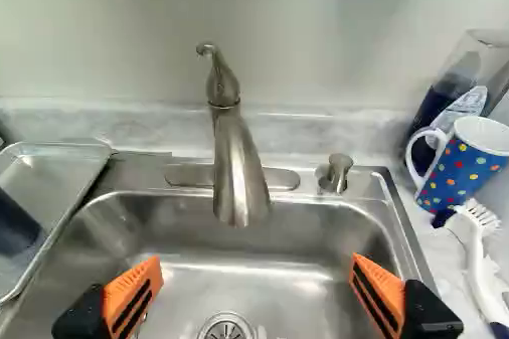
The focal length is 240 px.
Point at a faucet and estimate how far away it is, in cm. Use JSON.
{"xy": [240, 193], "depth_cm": 28.0}
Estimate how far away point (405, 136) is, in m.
0.46
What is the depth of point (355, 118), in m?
0.44
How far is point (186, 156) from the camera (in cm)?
50.8
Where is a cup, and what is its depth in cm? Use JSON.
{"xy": [480, 146], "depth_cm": 30.1}
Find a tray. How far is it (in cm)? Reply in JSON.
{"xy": [48, 176], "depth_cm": 47.2}
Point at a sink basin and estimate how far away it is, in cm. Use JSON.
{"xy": [266, 282], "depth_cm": 54.7}
